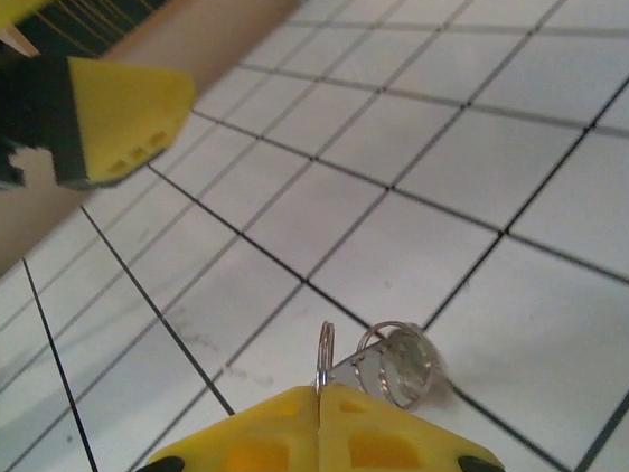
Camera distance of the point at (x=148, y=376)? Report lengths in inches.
13.4
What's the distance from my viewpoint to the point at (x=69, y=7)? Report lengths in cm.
56.2
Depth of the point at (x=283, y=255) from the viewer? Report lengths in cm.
35.9
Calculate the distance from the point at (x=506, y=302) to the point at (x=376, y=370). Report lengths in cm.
8.4
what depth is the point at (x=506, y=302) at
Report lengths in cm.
25.2
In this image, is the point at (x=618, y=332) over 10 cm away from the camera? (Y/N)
Y.
